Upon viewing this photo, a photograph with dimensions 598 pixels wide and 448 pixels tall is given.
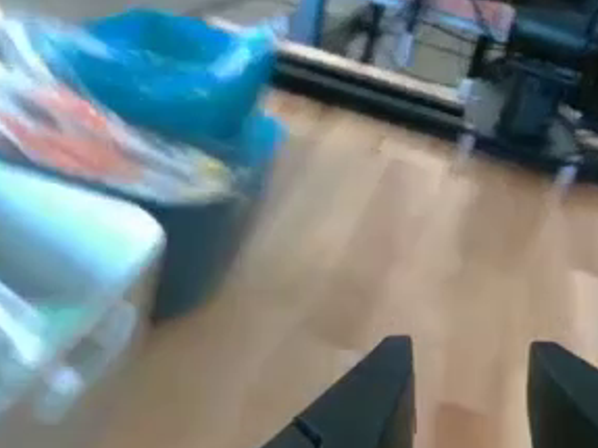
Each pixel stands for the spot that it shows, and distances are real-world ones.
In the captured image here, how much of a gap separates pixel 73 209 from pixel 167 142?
13.7cm

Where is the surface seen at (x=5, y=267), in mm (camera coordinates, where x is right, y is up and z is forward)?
(-128, -20, 323)

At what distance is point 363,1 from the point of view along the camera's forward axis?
5.477 feet

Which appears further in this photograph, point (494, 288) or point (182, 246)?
point (494, 288)

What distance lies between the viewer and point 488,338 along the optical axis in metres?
0.401

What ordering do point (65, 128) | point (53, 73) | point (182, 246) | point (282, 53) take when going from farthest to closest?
point (282, 53) → point (53, 73) → point (65, 128) → point (182, 246)

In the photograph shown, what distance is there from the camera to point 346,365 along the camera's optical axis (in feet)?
1.181

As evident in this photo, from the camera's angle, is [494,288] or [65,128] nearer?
[65,128]

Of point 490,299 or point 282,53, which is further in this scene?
point 282,53

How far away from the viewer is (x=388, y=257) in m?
0.467

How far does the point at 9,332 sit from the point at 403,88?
1.800 ft

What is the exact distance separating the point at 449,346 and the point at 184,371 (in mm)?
151

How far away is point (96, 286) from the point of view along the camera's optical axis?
1.017 feet

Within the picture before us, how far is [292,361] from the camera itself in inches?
14.05

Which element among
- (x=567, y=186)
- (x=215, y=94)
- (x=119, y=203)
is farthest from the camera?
(x=567, y=186)

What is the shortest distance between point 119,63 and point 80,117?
0.419 feet

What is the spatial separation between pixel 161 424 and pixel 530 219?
37.4cm

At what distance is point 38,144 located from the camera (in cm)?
36.6

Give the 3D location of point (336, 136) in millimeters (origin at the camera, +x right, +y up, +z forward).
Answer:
(37, 81, 638)

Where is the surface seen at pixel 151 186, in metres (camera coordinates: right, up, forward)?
(-0.080, 0.020, 0.395)

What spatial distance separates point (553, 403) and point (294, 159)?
0.502 metres

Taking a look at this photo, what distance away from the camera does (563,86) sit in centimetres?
63.9

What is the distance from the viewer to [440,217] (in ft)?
1.752
